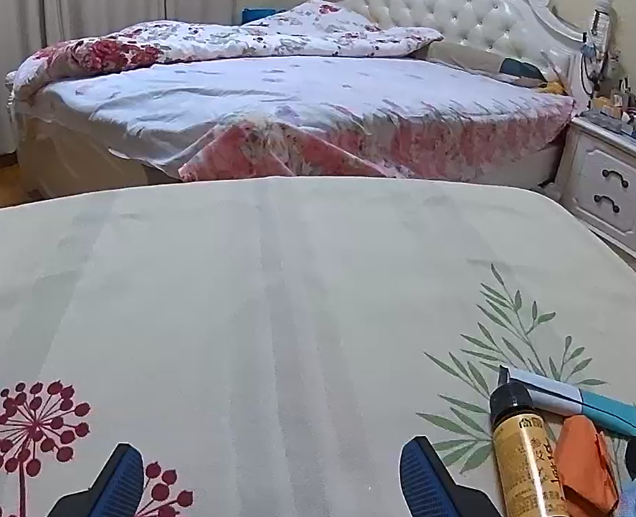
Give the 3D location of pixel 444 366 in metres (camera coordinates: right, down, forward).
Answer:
(0.064, 0.052, 0.208)

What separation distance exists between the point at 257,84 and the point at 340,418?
769 mm

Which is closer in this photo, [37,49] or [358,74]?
[358,74]

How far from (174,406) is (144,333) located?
5.2 cm

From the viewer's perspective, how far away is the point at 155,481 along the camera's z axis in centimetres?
14.0

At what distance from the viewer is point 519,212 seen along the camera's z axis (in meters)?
0.38

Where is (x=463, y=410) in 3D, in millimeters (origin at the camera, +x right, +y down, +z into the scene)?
(68, 67, 185)

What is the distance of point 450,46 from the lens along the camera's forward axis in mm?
1899

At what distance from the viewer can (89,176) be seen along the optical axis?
3.364 ft

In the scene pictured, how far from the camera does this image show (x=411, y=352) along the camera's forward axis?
0.21 metres

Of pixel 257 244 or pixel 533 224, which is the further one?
pixel 533 224

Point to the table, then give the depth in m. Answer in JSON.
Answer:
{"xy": [193, 323], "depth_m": 0.218}

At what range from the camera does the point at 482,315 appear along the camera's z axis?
246 millimetres

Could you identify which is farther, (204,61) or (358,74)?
(204,61)

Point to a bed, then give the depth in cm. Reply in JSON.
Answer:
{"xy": [301, 108], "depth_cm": 66.9}

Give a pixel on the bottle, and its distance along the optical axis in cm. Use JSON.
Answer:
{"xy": [530, 474], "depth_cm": 13.4}

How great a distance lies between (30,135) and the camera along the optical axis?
158.2cm

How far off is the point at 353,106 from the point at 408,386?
2.098ft

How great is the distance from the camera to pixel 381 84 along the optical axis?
3.325 ft

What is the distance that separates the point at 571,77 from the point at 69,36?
273.6 centimetres

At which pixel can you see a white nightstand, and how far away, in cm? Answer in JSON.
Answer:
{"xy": [616, 194], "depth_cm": 152.3}
